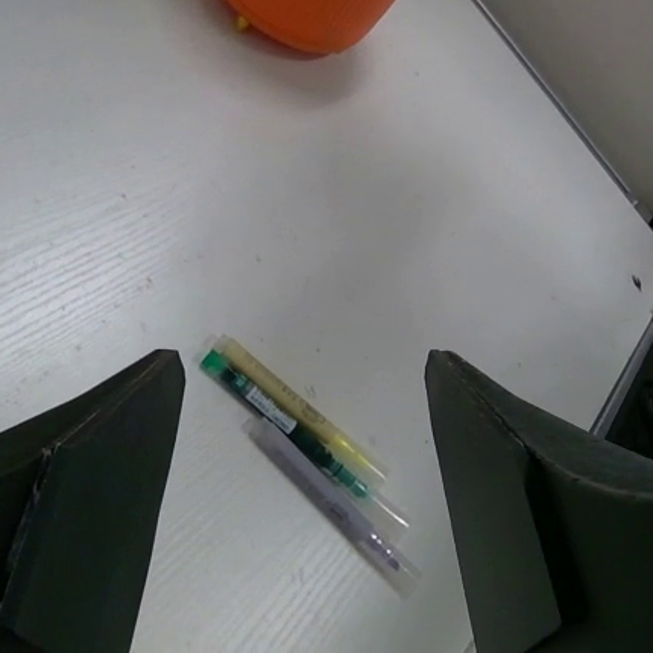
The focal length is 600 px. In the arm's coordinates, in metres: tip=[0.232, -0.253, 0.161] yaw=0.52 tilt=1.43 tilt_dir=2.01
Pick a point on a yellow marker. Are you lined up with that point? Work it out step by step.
Yellow marker: at (239, 357)
Going straight down, the gripper lands at: (145, 484)
Error right in the image: about 0.037 m
Error up in the image: about 0.066 m
Image right, in the arm's axes = (cos(yaw), sin(yaw)) = (cos(0.52), sin(0.52)) = (0.868, 0.497)
Image up, in the arm's axes = (-sin(yaw), cos(yaw)) = (-0.497, 0.868)
Move = error right * image right + error up * image up = 0.037 * (0.868, 0.497) + 0.066 * (-0.497, 0.868) = (-0.001, 0.076) m
New position = tip + move = (0.232, -0.253) + (-0.001, 0.076) = (0.231, -0.177) m
Length of the move = sqrt((-0.001)^2 + 0.076^2) = 0.076 m
Lined up (within 0.02 m)? 0.076 >= 0.02, so no
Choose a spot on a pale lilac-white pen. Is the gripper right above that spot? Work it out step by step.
Pale lilac-white pen: at (269, 439)
Going straight down, the gripper lands at: (145, 484)
Error right in the image: about 0.058 m
Error up in the image: about 0.028 m
Image right, in the arm's axes = (cos(yaw), sin(yaw)) = (cos(0.52), sin(0.52)) = (0.868, 0.497)
Image up, in the arm's axes = (-sin(yaw), cos(yaw)) = (-0.497, 0.868)
Move = error right * image right + error up * image up = 0.058 * (0.868, 0.497) + 0.028 * (-0.497, 0.868) = (0.036, 0.053) m
New position = tip + move = (0.232, -0.253) + (0.036, 0.053) = (0.268, -0.200) m
Length of the move = sqrt(0.036^2 + 0.053^2) = 0.064 m
Lined up (within 0.02 m)? 0.064 >= 0.02, so no
